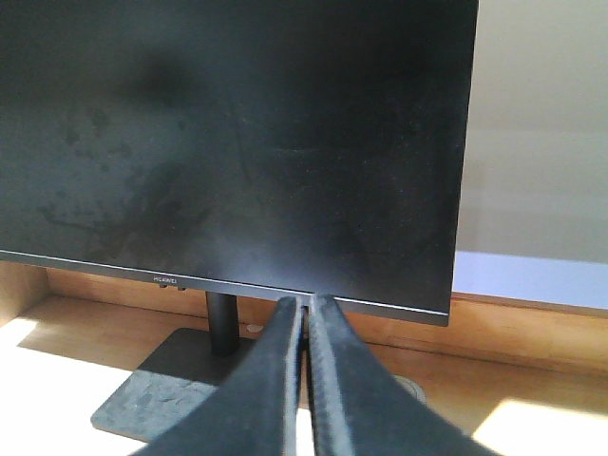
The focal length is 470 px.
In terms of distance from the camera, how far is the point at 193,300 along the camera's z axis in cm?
69.0

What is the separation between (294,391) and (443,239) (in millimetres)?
316

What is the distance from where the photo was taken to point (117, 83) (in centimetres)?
41.7

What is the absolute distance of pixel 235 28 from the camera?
370mm

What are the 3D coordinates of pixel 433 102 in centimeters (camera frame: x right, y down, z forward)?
(9.3, -8.0, 34.6)

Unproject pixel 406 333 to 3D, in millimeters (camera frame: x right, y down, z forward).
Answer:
(130, 160, 613)

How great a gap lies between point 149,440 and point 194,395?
67 millimetres

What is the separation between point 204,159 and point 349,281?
16.6cm

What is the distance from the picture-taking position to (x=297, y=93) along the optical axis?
37.2 centimetres

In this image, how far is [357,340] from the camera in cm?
9.4

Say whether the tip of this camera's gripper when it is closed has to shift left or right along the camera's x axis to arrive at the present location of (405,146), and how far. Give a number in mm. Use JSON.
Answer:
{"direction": "right", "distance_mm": 76}

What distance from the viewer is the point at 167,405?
20.34 inches

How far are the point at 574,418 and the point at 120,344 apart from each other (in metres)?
0.55

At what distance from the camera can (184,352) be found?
0.60 m

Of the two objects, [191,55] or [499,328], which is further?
[499,328]

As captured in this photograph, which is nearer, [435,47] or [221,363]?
[435,47]

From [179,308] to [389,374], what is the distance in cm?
66.3

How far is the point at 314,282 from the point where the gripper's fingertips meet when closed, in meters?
0.30

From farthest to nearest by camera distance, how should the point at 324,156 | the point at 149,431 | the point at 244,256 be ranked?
the point at 149,431 → the point at 244,256 → the point at 324,156

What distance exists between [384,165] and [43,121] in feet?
1.08

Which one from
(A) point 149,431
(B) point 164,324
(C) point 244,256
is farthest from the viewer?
(B) point 164,324

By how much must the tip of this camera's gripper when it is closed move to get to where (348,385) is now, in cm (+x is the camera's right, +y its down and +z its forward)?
(0.7, -0.1, -4.3)

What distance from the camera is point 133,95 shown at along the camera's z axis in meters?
0.42

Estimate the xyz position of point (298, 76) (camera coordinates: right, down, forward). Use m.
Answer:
(-0.006, -0.106, 0.368)

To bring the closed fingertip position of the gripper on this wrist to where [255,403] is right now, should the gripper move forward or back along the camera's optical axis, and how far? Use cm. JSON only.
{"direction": "back", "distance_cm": 5.0}

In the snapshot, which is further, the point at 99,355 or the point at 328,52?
the point at 99,355

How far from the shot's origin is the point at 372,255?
394 mm
